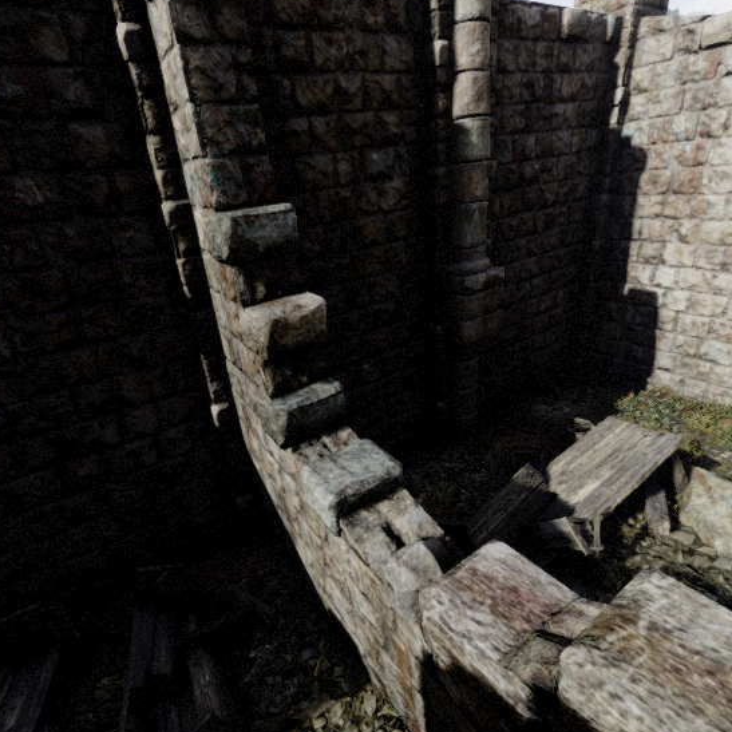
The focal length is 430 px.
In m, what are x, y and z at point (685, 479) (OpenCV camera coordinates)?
(4.94, 1.77, 6.48)

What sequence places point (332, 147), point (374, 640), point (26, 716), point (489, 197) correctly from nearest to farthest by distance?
point (374, 640)
point (26, 716)
point (332, 147)
point (489, 197)

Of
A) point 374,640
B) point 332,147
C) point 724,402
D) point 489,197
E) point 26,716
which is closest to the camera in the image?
point 374,640

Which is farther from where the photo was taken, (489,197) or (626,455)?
(489,197)

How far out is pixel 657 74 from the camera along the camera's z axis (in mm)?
8718

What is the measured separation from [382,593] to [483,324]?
566 centimetres

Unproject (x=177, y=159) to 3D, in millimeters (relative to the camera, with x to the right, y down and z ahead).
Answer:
(-2179, -2357, 5088)

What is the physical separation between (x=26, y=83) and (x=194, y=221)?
189cm

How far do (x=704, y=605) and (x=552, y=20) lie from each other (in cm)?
961

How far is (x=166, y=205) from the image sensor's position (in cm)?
511

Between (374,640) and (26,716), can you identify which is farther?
(26,716)

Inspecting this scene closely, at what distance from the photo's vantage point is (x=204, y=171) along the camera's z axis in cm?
446

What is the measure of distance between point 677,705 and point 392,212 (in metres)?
6.87

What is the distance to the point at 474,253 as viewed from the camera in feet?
25.1

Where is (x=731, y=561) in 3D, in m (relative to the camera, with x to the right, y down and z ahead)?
(4.68, 2.52, 5.32)

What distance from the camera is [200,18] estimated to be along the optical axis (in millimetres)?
4192

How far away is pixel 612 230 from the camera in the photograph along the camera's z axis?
1012 cm

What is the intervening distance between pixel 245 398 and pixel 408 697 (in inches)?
147

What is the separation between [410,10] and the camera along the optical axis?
649cm

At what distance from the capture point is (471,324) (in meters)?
7.84

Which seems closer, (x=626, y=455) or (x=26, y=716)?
(x=26, y=716)

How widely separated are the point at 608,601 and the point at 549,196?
776 cm

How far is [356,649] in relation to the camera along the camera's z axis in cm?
459
